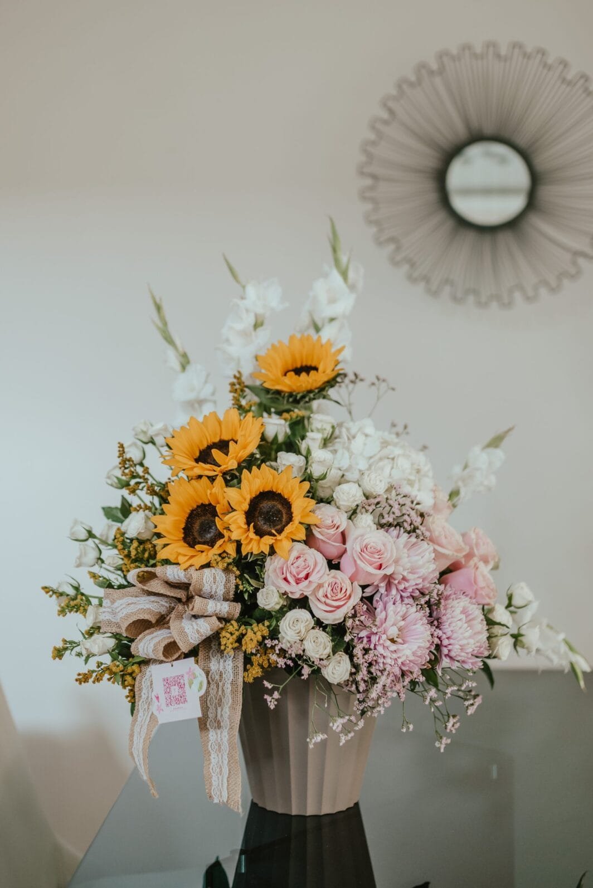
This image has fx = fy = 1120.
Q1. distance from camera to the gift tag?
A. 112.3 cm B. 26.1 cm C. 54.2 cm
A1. A.

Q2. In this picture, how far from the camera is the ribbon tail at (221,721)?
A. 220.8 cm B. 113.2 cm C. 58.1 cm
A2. B.

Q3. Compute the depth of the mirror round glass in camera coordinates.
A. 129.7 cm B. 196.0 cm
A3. B.

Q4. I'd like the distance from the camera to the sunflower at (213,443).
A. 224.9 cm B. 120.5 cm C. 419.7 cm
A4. B.

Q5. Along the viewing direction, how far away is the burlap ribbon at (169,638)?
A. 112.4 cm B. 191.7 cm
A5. A.

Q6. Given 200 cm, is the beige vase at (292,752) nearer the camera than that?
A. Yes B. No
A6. A.

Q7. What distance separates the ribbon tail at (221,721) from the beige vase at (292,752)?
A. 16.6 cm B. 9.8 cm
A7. B.

